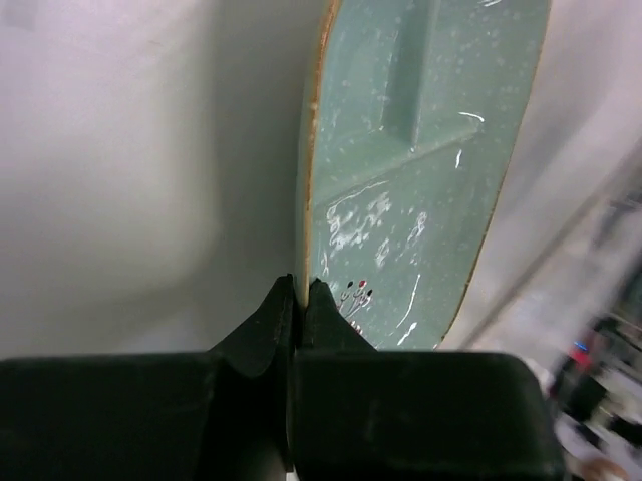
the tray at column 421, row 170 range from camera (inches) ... 7.3
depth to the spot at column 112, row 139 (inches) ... 4.1
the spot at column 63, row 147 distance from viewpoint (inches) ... 3.8
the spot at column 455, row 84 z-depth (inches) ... 6.9
